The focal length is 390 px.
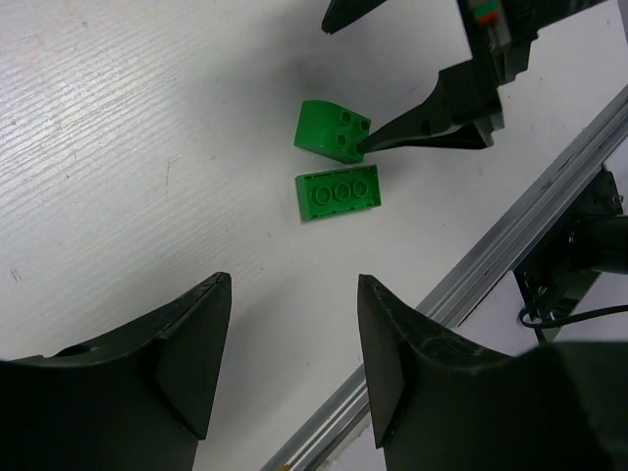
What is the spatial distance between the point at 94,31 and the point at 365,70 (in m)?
0.181

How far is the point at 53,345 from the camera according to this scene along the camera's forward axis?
20.8cm

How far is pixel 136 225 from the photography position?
224 mm

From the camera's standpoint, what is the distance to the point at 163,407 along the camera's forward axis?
81 mm

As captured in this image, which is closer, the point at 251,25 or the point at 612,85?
the point at 251,25

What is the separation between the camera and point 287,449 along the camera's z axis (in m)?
0.283

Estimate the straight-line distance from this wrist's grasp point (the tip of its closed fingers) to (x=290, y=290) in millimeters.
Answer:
127

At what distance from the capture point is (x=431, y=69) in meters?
0.323

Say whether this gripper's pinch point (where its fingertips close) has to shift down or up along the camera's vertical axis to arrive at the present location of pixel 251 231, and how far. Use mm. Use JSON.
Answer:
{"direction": "up", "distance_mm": 22}

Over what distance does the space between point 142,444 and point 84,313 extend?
0.169m

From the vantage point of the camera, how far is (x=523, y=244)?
39.9 cm

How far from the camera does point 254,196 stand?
10.11 inches

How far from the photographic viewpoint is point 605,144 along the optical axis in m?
0.467

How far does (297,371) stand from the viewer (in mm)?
282

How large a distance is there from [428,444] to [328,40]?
0.273 m

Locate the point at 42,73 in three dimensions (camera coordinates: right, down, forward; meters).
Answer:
(-0.137, -0.086, 0.197)

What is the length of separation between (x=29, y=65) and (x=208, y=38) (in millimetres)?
97

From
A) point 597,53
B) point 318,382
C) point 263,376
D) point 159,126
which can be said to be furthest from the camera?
point 597,53

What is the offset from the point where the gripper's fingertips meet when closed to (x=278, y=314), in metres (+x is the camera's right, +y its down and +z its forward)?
(-0.015, 0.036, 0.122)

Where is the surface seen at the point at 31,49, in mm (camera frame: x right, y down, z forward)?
(-140, -97, 194)

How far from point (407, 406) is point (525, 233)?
39.2 centimetres

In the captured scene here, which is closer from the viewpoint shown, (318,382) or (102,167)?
(102,167)

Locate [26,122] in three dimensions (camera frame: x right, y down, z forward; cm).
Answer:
(-14.4, -6.0, 19.5)

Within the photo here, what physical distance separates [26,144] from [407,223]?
0.264m

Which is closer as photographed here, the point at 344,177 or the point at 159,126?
the point at 159,126

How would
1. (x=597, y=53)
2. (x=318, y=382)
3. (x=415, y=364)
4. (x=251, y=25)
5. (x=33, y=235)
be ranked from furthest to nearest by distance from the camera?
(x=597, y=53), (x=318, y=382), (x=251, y=25), (x=33, y=235), (x=415, y=364)

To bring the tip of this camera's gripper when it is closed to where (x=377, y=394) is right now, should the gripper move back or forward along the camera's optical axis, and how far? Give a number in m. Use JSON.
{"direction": "back", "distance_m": 0.046}
